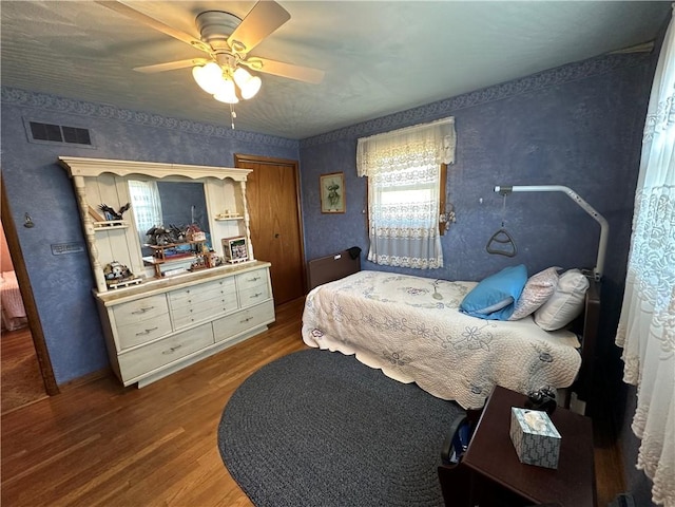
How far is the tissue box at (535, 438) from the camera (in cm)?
92.2
